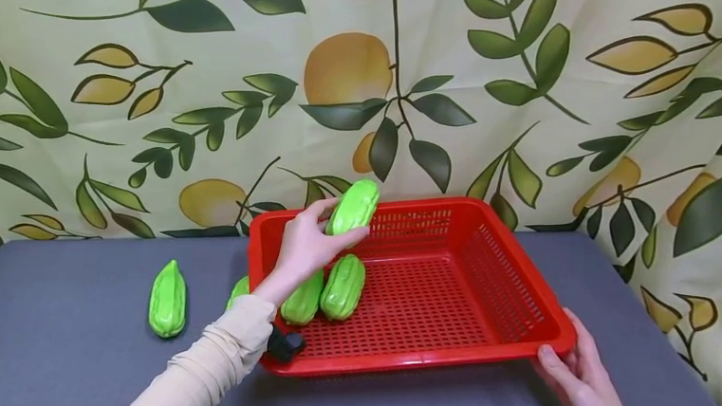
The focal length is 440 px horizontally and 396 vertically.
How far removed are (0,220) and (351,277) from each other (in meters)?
0.590

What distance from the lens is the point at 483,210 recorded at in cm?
67.2

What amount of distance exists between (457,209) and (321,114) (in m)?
0.270

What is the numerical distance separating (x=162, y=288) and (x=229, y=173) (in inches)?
8.15

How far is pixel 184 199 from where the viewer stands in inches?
25.86

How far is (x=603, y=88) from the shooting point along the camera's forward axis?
595 millimetres

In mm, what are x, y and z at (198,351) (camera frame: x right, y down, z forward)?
(-141, 146, 366)

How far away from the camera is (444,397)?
1.845ft

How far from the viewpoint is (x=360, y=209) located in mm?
549

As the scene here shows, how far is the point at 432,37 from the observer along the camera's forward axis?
0.517 meters

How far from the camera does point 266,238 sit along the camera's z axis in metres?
0.595

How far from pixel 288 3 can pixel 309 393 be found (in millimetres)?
502

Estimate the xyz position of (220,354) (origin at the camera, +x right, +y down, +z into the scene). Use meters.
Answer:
(-0.123, 0.149, 0.372)

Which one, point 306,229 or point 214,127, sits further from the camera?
point 214,127

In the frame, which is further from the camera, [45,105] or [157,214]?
[157,214]

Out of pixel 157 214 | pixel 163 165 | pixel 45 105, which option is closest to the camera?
pixel 45 105

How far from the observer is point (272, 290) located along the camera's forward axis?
0.426 metres

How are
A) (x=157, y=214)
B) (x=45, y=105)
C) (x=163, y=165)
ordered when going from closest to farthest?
(x=45, y=105) < (x=163, y=165) < (x=157, y=214)

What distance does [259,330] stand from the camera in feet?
1.282

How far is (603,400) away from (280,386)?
13.20 inches

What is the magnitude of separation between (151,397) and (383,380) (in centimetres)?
31.2

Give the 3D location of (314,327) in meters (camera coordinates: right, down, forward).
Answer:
(-0.065, 0.192, 0.606)
